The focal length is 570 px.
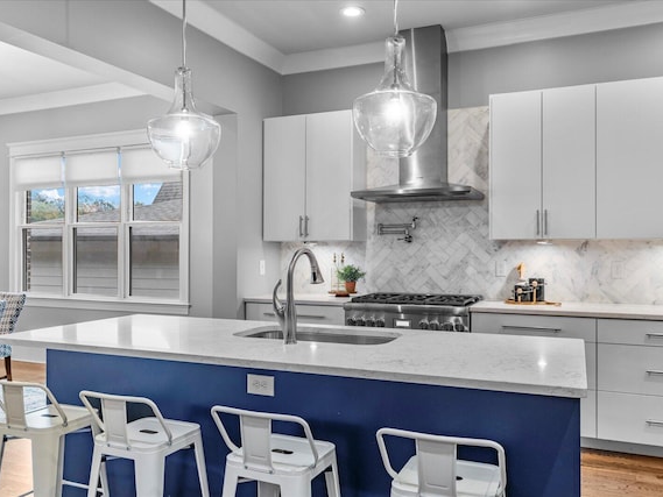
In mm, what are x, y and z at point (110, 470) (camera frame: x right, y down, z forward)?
(-1020, 1027, 2674)

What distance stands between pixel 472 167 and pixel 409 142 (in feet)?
7.15

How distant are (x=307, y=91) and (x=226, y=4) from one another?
122 centimetres

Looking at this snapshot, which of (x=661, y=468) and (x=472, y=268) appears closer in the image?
(x=661, y=468)

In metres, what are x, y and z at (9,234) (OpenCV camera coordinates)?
(-3.56, -0.15, 6.44)

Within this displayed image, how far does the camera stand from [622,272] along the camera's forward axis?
13.2 feet

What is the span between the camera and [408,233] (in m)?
4.69

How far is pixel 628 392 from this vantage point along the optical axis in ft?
11.3

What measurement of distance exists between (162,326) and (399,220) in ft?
7.77

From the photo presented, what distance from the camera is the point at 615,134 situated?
3.71m

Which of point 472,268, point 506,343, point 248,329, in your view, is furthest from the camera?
point 472,268

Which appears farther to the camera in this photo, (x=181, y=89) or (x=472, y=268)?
(x=472, y=268)

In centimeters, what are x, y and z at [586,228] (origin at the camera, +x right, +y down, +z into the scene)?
(172, -13, 381)

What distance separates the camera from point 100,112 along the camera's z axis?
5.83 m

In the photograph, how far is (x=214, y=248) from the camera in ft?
15.1

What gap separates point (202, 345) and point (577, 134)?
2.87m

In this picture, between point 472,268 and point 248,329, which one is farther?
point 472,268

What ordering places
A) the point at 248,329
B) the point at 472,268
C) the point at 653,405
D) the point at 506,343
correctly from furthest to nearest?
the point at 472,268, the point at 653,405, the point at 248,329, the point at 506,343

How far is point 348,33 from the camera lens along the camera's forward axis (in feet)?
14.7

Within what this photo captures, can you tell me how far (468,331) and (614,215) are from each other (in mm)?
1221

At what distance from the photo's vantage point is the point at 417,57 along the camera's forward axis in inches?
170

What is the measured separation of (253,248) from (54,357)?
6.98 ft

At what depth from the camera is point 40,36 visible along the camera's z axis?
9.67 ft
